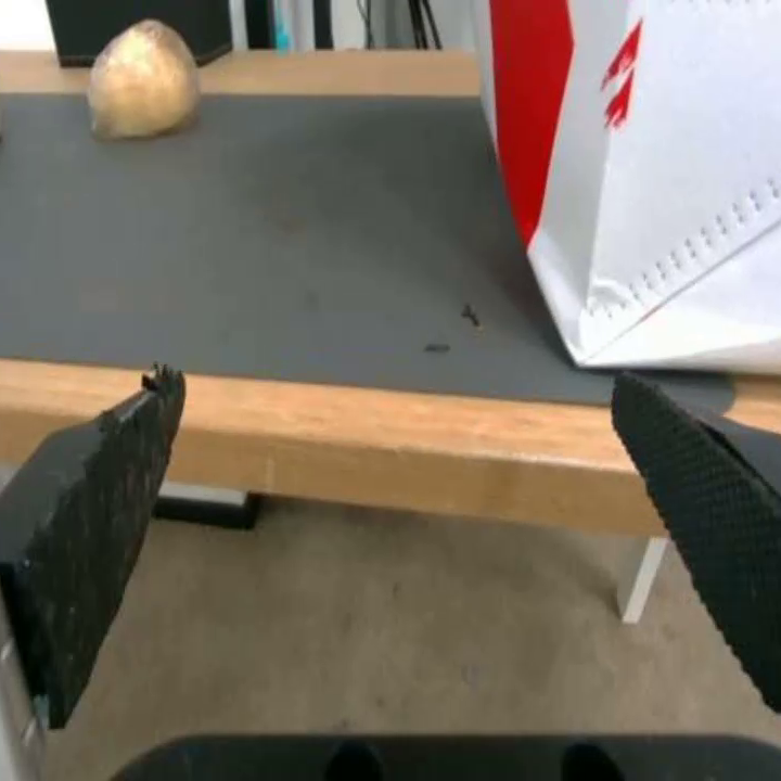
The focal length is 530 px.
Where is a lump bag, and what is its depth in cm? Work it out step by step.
Position in the image: (143, 80)
Edge pixels: (87, 83), (198, 73)
Apparent size = √((198 - 87)² + (83 - 73)²) = 111 px
True size ≈ 8.8 cm
Depth = focal length · true size / apparent size = 530 · 8.8 / 111 = 42.0 cm
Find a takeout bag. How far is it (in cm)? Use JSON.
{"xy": [706, 184], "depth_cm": 18.2}
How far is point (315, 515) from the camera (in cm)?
122.3
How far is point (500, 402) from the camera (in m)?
0.210
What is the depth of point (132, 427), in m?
0.099
